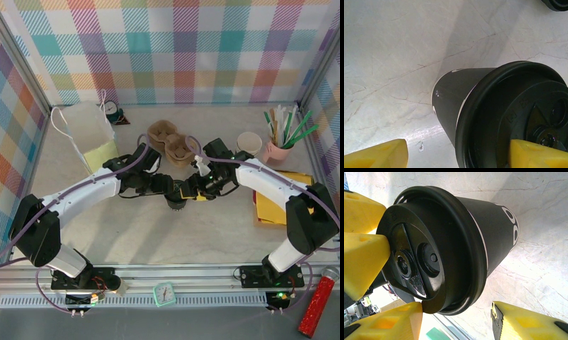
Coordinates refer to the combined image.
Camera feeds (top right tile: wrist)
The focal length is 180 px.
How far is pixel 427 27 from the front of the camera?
184 mm

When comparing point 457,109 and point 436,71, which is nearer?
point 457,109

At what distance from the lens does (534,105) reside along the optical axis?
9.6cm

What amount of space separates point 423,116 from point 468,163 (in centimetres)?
10.5

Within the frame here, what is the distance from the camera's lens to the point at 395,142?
0.085 meters

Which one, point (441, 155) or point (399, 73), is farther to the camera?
point (441, 155)

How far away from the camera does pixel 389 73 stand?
176 mm

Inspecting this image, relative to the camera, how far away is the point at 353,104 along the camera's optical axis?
0.548 feet

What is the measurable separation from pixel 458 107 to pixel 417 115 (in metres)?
0.092

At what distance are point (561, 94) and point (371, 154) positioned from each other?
0.106 meters

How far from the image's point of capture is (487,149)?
93 millimetres

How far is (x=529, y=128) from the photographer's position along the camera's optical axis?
9.7 cm

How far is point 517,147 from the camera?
0.271ft

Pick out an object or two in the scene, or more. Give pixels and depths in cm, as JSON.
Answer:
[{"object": "coffee", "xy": [495, 108], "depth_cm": 9.4}]

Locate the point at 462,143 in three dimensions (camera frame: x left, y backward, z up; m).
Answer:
(-0.003, -0.100, -0.034)

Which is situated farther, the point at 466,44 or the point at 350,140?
the point at 466,44

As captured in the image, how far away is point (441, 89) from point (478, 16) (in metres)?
0.100

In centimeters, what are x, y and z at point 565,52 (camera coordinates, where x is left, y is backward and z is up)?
(-17.1, -27.4, 4.8)
